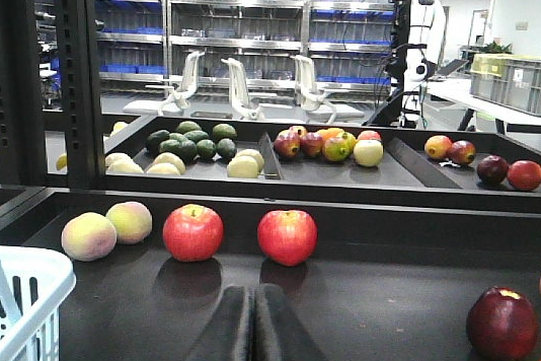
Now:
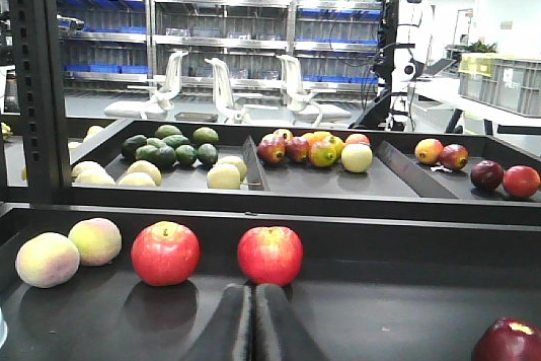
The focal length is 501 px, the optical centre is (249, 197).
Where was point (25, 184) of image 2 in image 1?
[63, 171]
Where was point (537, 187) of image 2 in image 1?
[540, 180]
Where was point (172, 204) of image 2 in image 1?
[197, 190]
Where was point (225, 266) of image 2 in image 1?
[245, 246]
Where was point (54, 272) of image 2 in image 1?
[95, 247]
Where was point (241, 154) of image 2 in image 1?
[258, 149]
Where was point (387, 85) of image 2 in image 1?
[399, 85]
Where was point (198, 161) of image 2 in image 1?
[217, 155]
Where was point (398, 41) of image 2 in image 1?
[410, 41]
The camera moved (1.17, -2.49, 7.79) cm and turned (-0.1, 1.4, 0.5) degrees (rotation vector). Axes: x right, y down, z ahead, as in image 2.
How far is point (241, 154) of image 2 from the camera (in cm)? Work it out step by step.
In image 1: (258, 149)
Lens distortion: small
Corrected for the turn = (258, 149) rotated by (0.1, -1.4, -0.5) degrees = (245, 148)
Disparity in y = 148 - 154 = -6 px, too small to triangulate
Depth by eye ≈ 154.0 cm
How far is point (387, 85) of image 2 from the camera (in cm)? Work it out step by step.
In image 1: (399, 85)
Lens distortion: small
Corrected for the turn = (399, 85) rotated by (0.1, -1.4, -0.5) degrees = (385, 84)
Disparity in x = 385 - 387 = -2 px, too small to triangulate
Depth by eye ≈ 239.4 cm
